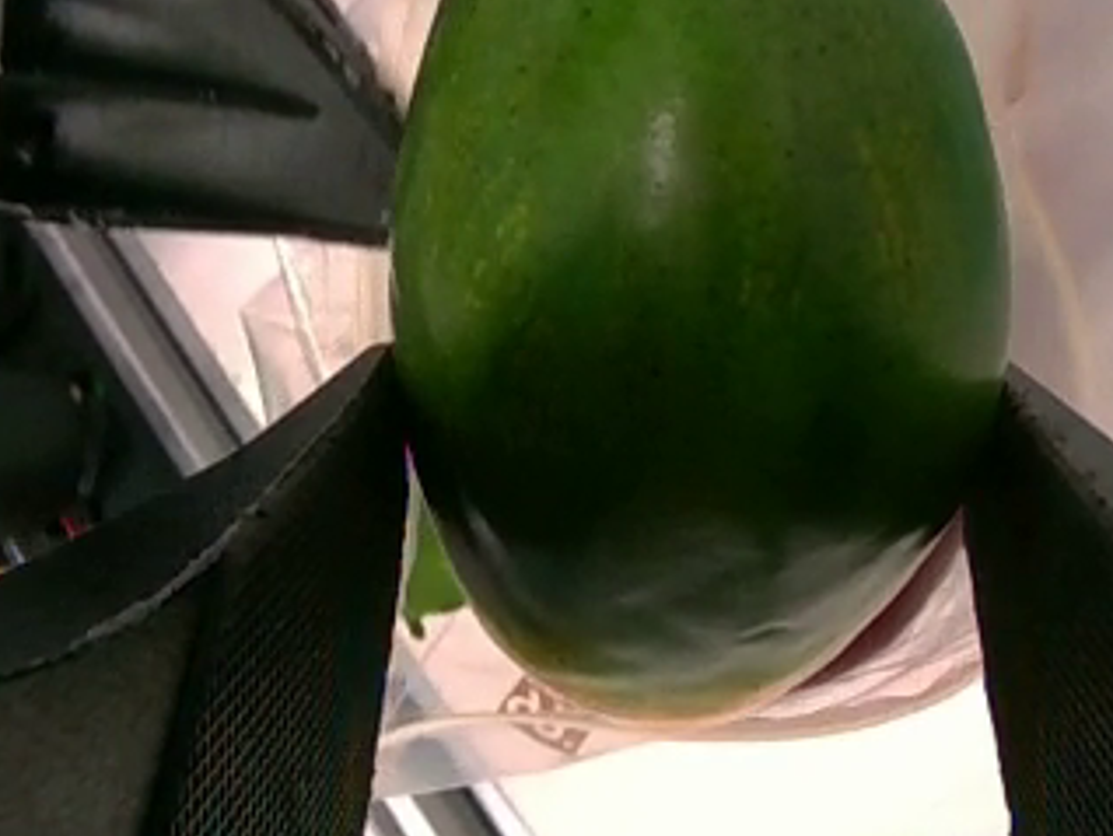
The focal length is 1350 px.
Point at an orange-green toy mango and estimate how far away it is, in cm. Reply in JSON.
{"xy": [694, 232], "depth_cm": 11.6}
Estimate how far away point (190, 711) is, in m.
0.096
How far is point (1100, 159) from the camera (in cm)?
36.7
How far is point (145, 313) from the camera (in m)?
0.499
